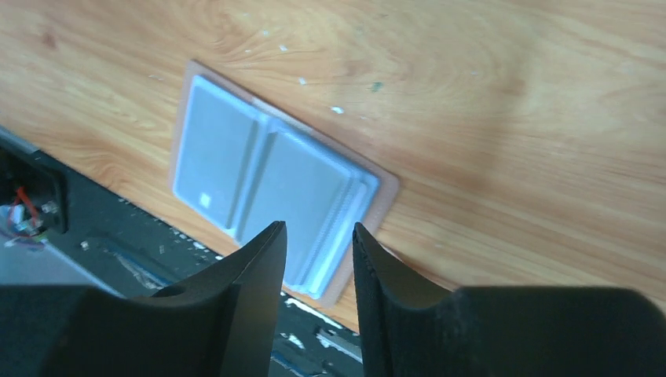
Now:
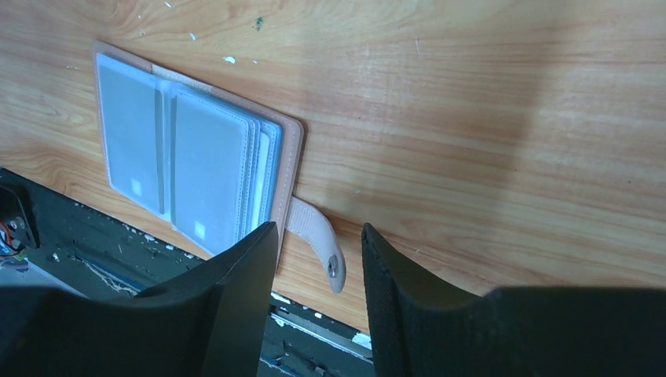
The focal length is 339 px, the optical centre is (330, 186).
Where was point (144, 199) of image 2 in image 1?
[210, 212]
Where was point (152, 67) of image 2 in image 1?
[252, 99]
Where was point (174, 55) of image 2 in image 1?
[277, 92]
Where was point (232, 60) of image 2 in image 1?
[339, 111]
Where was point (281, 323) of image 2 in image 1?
[326, 345]
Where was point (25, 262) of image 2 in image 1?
[40, 243]
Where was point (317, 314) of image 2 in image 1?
hidden
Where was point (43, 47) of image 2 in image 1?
[128, 53]
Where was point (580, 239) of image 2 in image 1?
hidden
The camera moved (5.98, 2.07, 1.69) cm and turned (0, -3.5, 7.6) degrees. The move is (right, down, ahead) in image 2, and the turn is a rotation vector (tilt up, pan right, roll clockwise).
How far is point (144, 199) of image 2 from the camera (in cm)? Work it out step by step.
Same point in image 1: (210, 212)
Lens distortion: small
Corrected for the turn = (210, 212) rotated by (0, 3.5, -7.6) degrees = (237, 225)
Parallax in x = 237 − 144 = 93 px
Pixels from centre = 237 − 330 = -93 px
Depth = (focal length × move right − pixels from centre × move ahead) / parallax = (339 × 5.98 − (-93) × 1.69) / 93 = (2027.22 − (-157.17)) / 93 = 2184.39 / 93 = 23.5 cm
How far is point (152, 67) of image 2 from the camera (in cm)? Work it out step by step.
Same point in image 1: (252, 99)
Lens distortion: small
Corrected for the turn = (252, 99) rotated by (0, 3.5, -7.6) degrees = (263, 110)
Parallax in x = 263 − 152 = 111 px
Pixels from centre = 263 − 330 = -67 px
Depth = (focal length × move right − pixels from centre × move ahead) / parallax = (339 × 5.98 − (-67) × 1.69) / 111 = (2027.22 − (-113.23)) / 111 = 2140.45 / 111 = 19.3 cm
